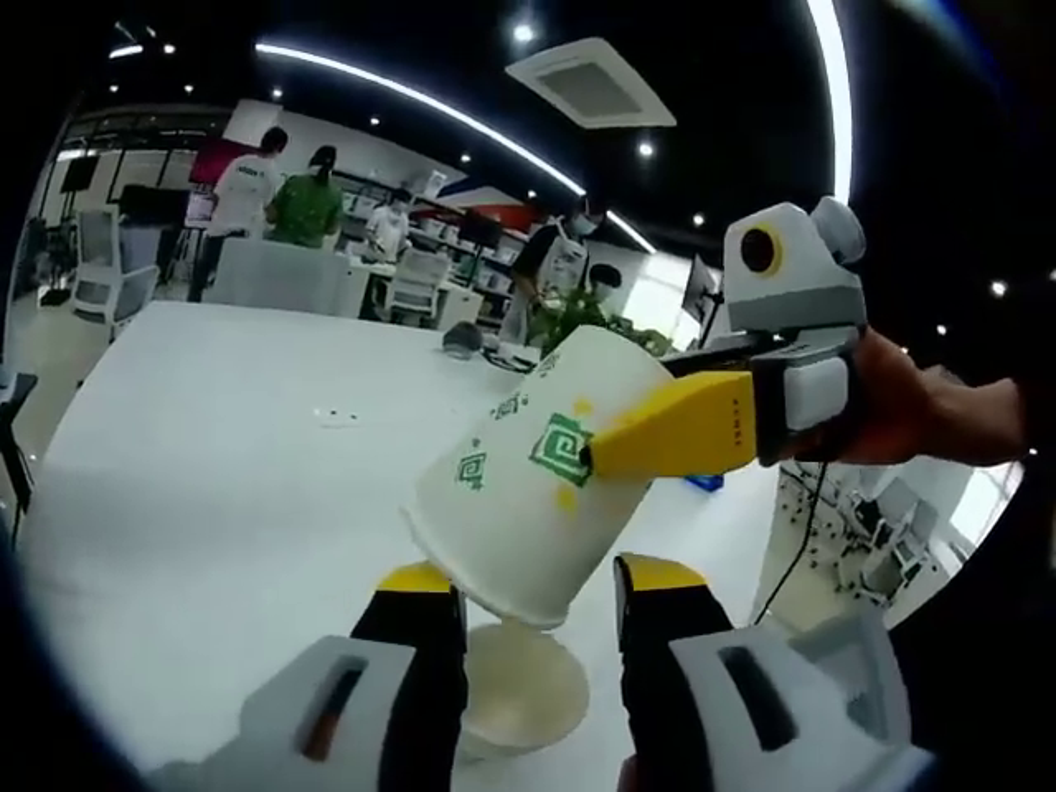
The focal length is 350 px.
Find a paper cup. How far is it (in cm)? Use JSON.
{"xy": [515, 520], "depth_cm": 8.7}
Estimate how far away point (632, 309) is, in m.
5.97
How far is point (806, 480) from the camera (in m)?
3.55
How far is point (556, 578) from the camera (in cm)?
8.9
